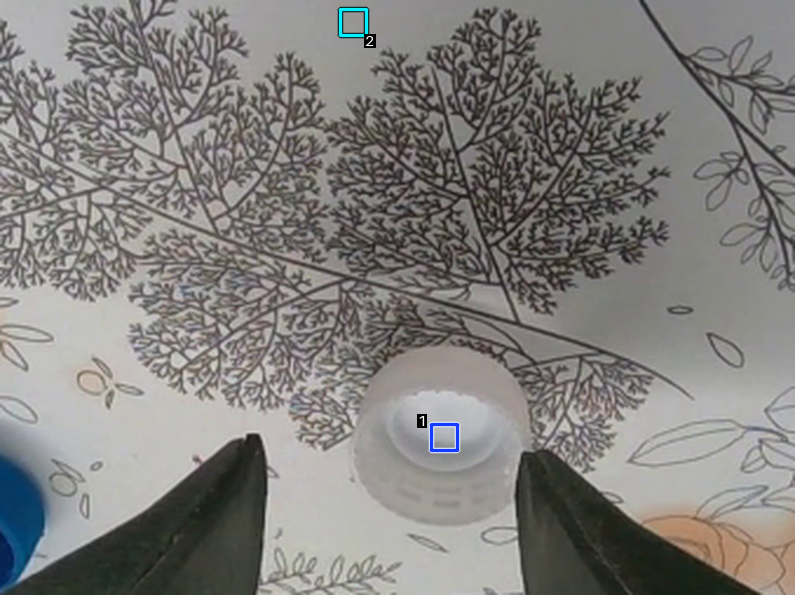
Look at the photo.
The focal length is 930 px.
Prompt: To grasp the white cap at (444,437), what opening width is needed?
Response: I'd say 1.2 inches.

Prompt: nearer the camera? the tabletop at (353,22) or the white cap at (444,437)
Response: The tabletop, I think.

